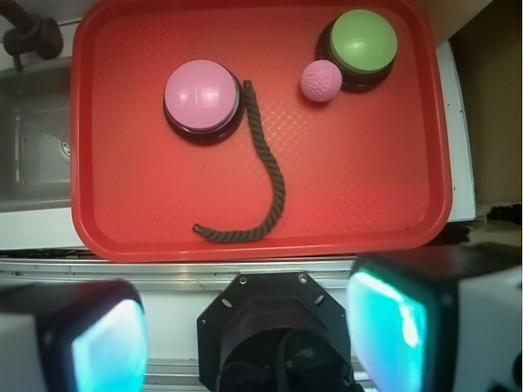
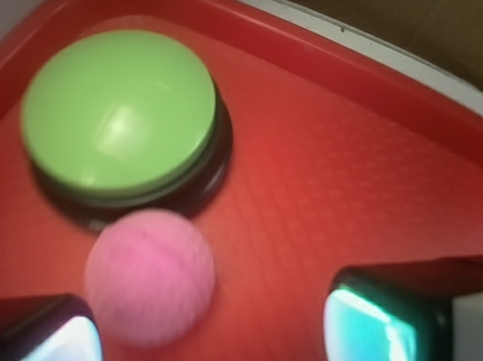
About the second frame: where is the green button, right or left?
left
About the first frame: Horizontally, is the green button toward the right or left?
right
